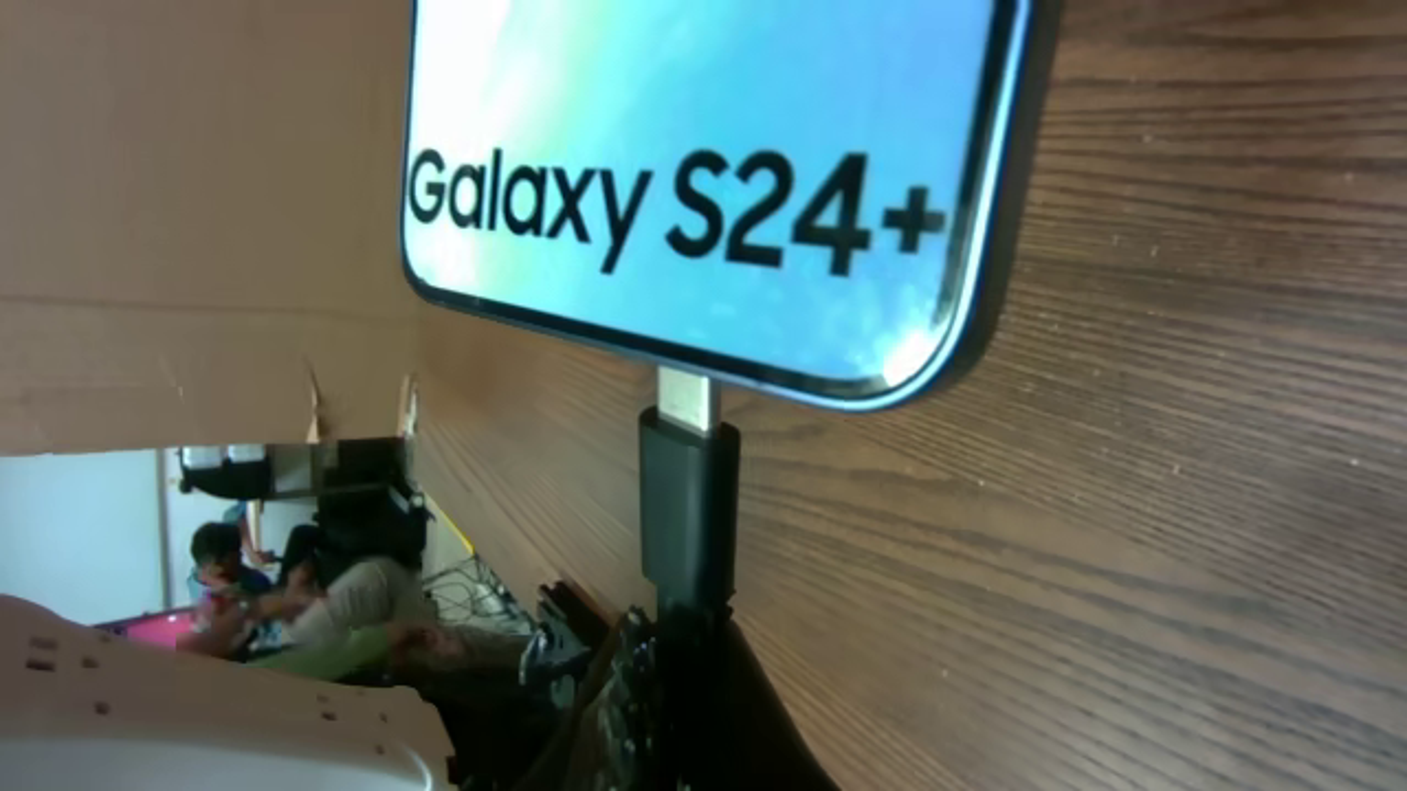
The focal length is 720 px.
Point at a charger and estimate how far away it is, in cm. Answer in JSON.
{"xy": [687, 495], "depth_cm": 8.6}
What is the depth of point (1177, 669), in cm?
22.7
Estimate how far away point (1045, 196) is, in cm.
25.5
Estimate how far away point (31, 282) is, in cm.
64.1
